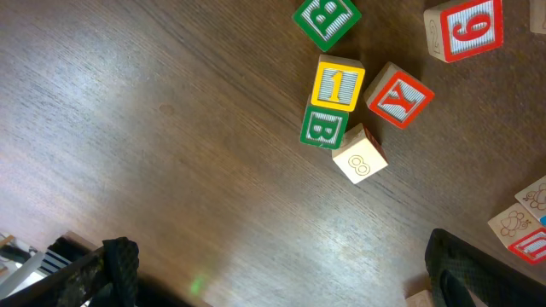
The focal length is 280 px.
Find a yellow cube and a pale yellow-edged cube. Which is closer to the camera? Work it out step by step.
Yellow cube: pixel (339, 72), depth: about 18.0 cm
Pale yellow-edged cube: pixel (359, 158), depth: about 20.7 cm
Comparison: 18.0 < 20.7
Answer: yellow cube
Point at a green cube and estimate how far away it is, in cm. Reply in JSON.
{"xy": [325, 17], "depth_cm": 16.7}
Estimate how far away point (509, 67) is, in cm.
18.9
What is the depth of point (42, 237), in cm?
37.9
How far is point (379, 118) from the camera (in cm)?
22.0
